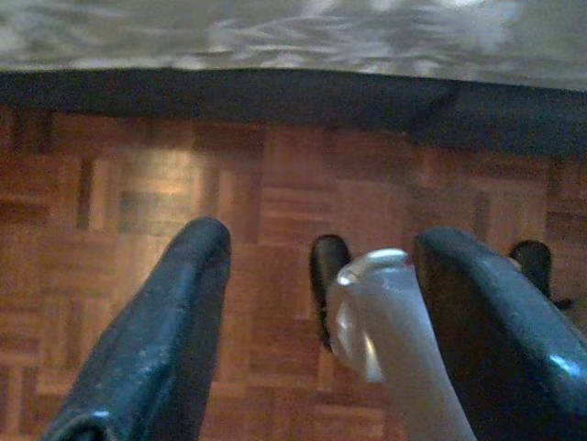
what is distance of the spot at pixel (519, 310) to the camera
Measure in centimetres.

Roughly 6.3 centimetres.

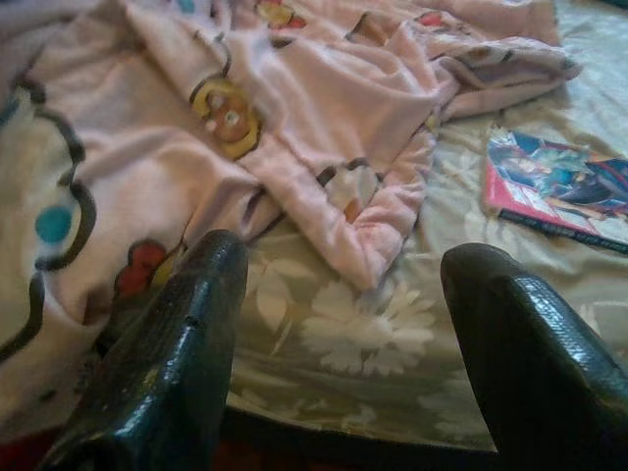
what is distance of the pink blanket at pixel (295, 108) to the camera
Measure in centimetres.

Roughly 37.7 centimetres.

